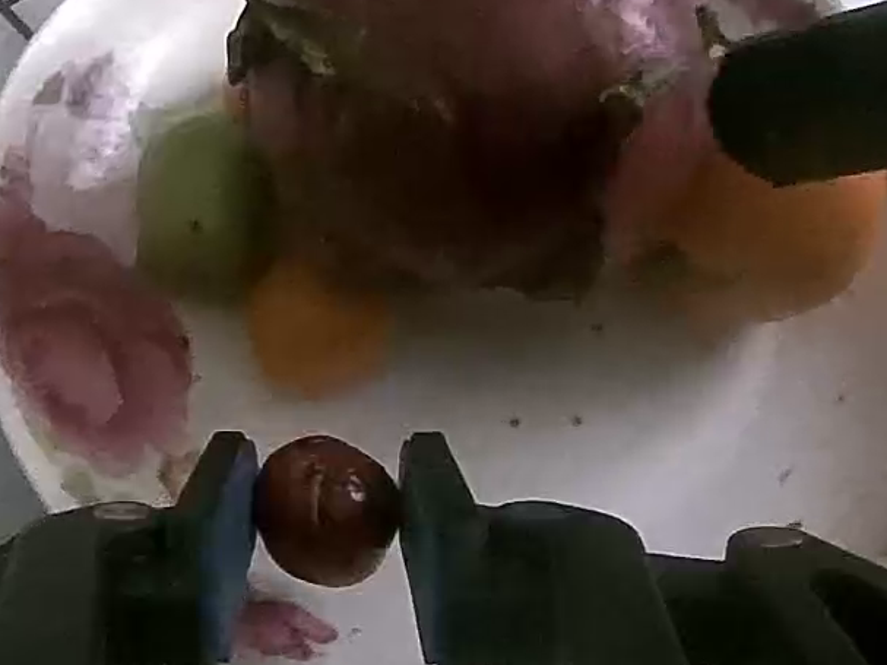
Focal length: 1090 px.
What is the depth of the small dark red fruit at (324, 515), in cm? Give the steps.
Actual size ≈ 1.9 cm
Edges: (306, 582), (345, 441)
Size in pixels = √((345 - 306)² + (582 - 441)²) = 146 px
Distance = focal length × actual size / size in pixels = 1090 × 1.9 / 146 = 14.2 cm
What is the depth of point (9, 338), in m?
0.176
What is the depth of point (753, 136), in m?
0.119
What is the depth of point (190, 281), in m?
0.201
